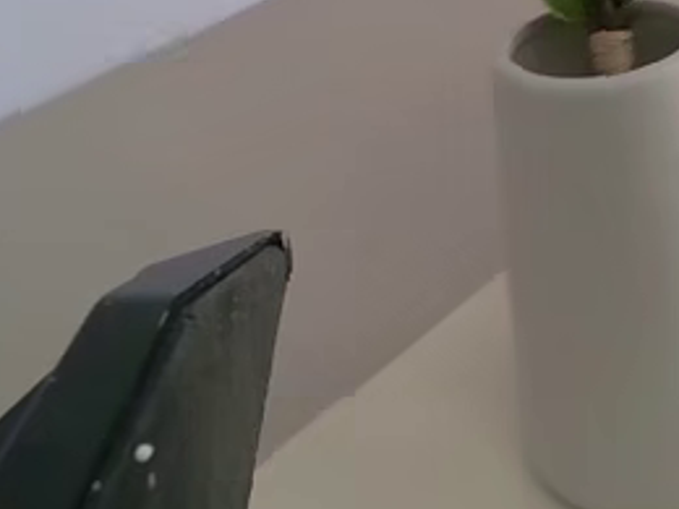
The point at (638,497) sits 28 centimeters from the camera.
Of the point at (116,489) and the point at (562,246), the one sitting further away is the point at (562,246).
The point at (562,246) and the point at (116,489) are 20 centimeters apart.
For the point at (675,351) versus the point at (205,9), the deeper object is the point at (205,9).
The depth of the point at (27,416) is 7 centimeters.
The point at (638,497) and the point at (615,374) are 4 centimeters apart.
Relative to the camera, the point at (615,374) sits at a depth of 27 centimeters.
